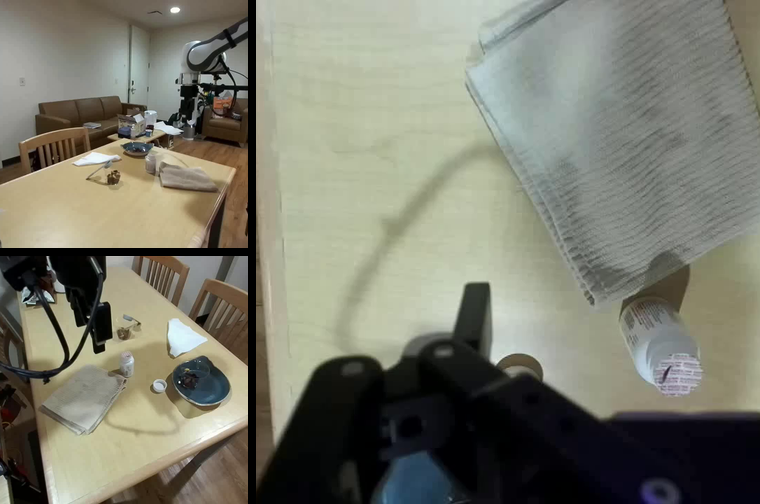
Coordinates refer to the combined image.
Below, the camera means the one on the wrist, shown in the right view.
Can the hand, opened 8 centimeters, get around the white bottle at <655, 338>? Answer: Yes.
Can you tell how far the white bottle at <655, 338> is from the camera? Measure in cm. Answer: Roughly 38.0 centimeters.
